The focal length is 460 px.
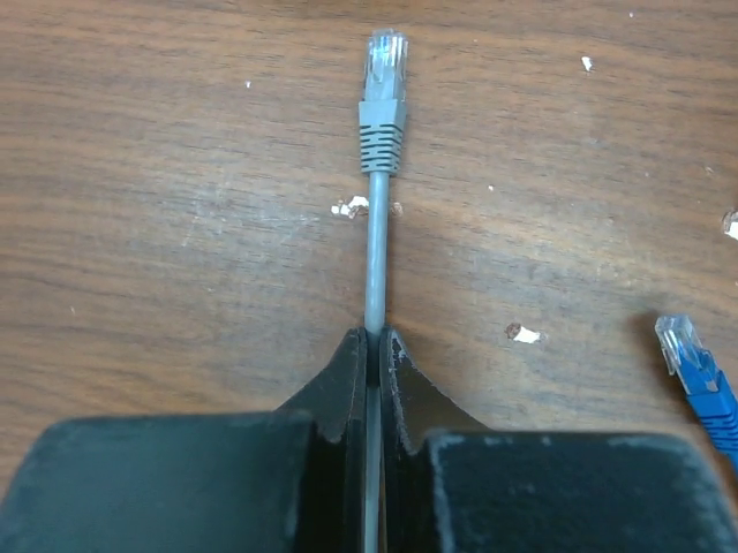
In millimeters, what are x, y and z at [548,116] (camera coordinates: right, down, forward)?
(55, -54, 145)

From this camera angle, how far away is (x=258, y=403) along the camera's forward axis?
0.514ft

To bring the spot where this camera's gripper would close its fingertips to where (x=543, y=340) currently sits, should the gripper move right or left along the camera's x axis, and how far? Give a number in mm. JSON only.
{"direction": "right", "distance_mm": 56}

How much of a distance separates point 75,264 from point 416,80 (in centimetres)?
13.4

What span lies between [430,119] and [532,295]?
6.7cm

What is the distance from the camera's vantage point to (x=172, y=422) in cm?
3.5

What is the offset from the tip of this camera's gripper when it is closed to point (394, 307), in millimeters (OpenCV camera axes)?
(7, -10, 2)

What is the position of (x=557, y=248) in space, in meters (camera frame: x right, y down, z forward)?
(0.058, -0.012, 0.147)

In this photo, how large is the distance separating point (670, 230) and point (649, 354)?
0.041 metres

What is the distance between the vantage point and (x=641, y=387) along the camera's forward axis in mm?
148

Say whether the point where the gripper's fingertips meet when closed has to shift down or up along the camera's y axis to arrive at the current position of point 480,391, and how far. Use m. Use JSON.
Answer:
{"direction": "down", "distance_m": 0.018}

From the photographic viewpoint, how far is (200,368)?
6.19 inches

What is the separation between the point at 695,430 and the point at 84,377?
21.0 centimetres

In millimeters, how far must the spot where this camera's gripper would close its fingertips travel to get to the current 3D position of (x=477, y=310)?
36

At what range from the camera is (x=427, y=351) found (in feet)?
0.498

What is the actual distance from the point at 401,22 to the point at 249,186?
2.89 inches

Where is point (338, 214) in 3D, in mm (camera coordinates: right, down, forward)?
(-13, -23, 151)

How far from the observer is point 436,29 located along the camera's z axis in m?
0.146

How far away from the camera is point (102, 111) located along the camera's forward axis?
0.508 feet

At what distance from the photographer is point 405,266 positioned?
15.1 cm

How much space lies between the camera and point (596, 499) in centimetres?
3.1

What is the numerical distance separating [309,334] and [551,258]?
0.276 ft
